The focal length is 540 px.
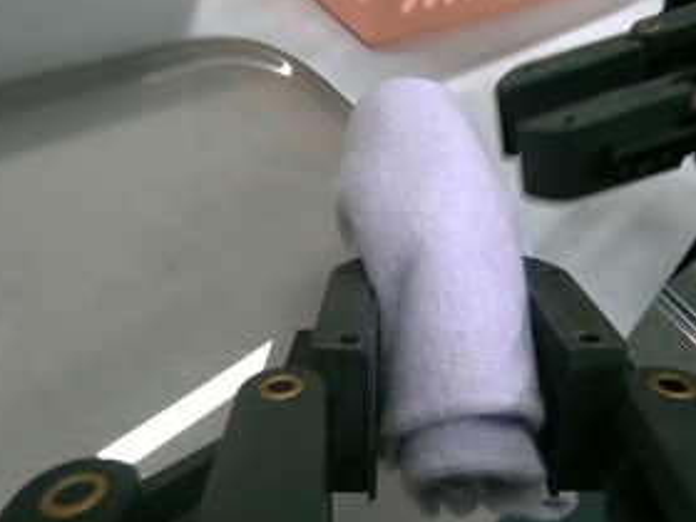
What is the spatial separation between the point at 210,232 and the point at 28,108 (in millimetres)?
64

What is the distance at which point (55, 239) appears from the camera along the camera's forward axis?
142 millimetres

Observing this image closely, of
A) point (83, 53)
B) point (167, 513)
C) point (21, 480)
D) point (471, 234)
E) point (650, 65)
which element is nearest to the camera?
point (167, 513)

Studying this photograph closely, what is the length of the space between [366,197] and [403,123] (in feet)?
0.05

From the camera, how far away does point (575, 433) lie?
0.07 metres

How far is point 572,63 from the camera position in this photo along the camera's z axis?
134 millimetres

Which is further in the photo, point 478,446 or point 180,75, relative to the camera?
point 180,75

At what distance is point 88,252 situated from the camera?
143 millimetres

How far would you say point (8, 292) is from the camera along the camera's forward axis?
13.2 cm

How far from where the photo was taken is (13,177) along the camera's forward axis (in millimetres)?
149

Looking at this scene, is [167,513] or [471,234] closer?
[167,513]

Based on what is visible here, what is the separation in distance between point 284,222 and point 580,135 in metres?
0.09

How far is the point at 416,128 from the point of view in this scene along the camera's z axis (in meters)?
0.10

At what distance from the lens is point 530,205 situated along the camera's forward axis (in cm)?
21.0

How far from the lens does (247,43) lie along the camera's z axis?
0.20m

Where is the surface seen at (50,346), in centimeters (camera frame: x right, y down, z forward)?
(-6.7, 1.9, 12.7)

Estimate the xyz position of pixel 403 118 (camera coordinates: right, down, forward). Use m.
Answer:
(0.010, -0.026, 0.098)

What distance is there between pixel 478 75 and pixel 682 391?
0.21 m

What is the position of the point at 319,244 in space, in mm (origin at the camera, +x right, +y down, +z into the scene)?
(-8, -5, 166)

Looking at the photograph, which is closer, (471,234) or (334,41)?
(471,234)

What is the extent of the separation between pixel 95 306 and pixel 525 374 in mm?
105

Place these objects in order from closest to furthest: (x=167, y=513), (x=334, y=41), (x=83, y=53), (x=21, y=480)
1. (x=167, y=513)
2. (x=21, y=480)
3. (x=83, y=53)
4. (x=334, y=41)

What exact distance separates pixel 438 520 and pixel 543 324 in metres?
0.07
